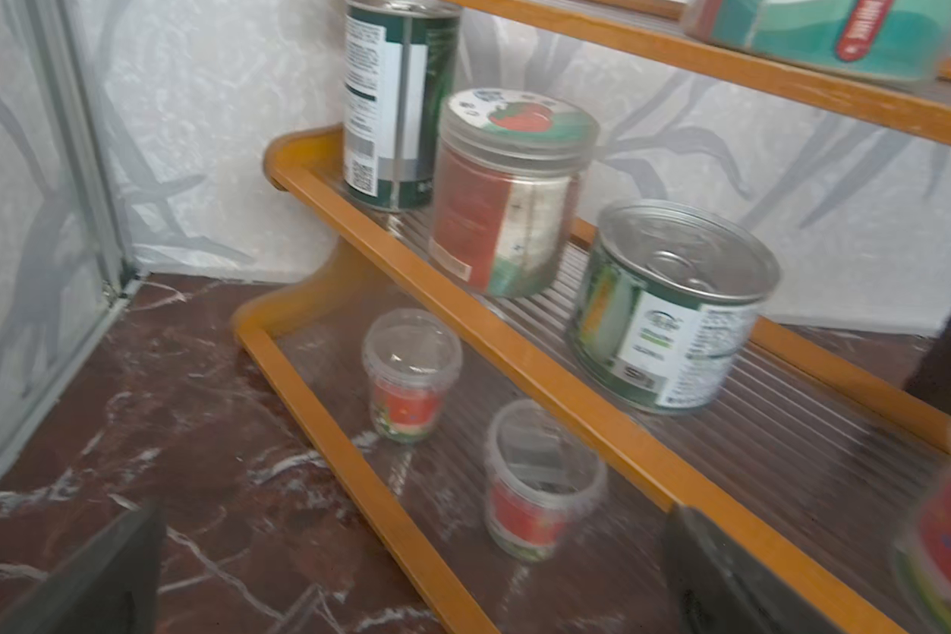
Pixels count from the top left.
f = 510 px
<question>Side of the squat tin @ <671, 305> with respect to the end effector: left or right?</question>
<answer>Right.</answer>
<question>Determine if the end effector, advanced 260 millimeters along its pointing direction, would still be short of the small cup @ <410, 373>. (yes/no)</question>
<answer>No.</answer>
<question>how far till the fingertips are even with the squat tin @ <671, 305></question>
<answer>4.3 inches.</answer>
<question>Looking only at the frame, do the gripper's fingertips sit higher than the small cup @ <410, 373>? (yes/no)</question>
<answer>No.</answer>
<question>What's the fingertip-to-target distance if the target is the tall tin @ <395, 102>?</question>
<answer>10.2 inches.</answer>
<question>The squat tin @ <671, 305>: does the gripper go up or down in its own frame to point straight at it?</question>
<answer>Down.</answer>
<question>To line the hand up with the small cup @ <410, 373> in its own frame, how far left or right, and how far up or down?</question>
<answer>Right: 0.1 inches / down: 5.4 inches.</answer>
